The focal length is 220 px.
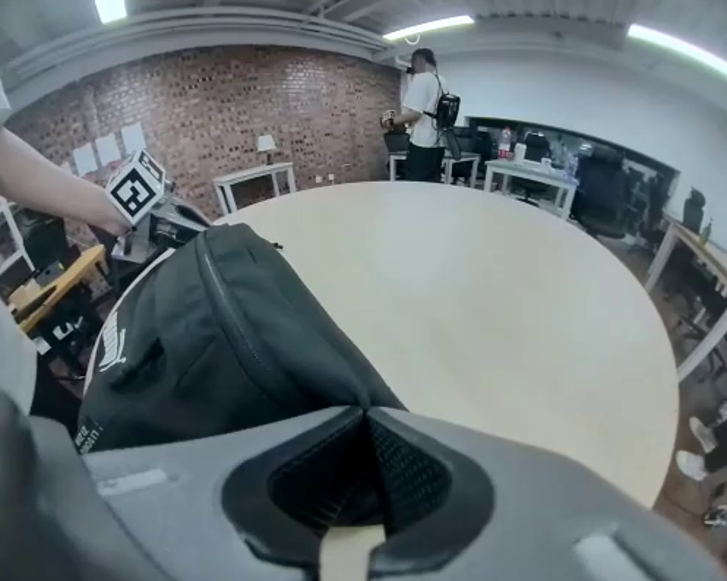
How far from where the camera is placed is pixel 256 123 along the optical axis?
2.223 metres

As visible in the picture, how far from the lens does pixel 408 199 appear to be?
22.46 inches

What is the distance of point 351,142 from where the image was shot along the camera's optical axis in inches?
129.52

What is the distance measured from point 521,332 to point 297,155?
11.241 ft

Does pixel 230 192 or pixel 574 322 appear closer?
pixel 574 322

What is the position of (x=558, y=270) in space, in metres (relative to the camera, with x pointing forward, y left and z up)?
(0.267, -0.291, 0.033)

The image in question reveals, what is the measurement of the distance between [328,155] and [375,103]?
138.8cm

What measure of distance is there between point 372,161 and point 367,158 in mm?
125

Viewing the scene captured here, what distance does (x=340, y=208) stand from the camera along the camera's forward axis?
0.541m

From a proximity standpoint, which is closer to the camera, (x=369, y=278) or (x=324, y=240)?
(x=369, y=278)

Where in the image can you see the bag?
[205, 347]

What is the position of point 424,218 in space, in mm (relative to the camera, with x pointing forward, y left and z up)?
(448, -129, 152)

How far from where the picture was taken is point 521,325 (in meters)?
0.194

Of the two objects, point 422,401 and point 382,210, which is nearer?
point 422,401

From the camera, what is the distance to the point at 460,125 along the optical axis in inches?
126.29

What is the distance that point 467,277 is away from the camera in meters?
0.269

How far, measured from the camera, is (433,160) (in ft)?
5.221

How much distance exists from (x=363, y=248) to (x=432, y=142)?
166.2cm
